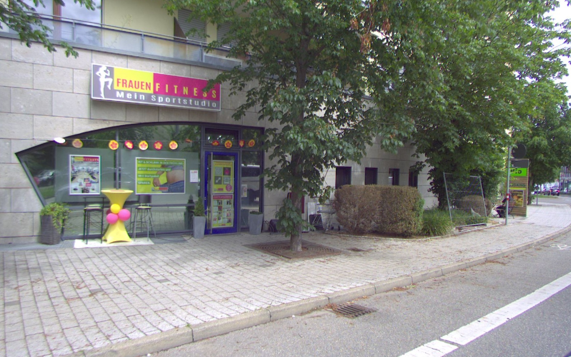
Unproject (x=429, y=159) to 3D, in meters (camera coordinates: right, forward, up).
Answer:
(5.36, 12.25, 0.63)

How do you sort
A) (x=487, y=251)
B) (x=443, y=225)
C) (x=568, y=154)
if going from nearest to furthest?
1. (x=487, y=251)
2. (x=443, y=225)
3. (x=568, y=154)

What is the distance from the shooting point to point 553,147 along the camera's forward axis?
1126 inches

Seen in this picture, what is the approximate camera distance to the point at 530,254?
8566 millimetres

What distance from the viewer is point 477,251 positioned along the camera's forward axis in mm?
8399

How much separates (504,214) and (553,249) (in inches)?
412

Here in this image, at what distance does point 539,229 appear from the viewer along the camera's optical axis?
1304 cm

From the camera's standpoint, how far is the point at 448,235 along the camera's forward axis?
36.5ft

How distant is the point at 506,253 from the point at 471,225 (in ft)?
18.3

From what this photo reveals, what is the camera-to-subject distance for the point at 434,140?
1282 centimetres

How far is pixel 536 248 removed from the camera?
31.1ft

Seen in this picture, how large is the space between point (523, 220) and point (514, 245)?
28.6 ft

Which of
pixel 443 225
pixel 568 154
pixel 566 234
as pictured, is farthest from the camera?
pixel 568 154

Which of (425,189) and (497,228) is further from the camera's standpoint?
(425,189)

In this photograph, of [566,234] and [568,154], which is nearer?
[566,234]

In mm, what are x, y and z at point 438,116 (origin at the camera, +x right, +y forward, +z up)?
(5002, 10848, 1788)

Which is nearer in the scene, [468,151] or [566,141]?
[468,151]

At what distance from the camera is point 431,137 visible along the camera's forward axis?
40.5 feet

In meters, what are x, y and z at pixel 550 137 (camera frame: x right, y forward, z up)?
(22.41, 29.02, 3.15)

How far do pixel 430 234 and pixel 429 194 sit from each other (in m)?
5.61

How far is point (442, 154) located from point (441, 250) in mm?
4958

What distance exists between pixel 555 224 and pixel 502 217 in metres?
2.57

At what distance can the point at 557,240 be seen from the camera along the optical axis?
10836mm
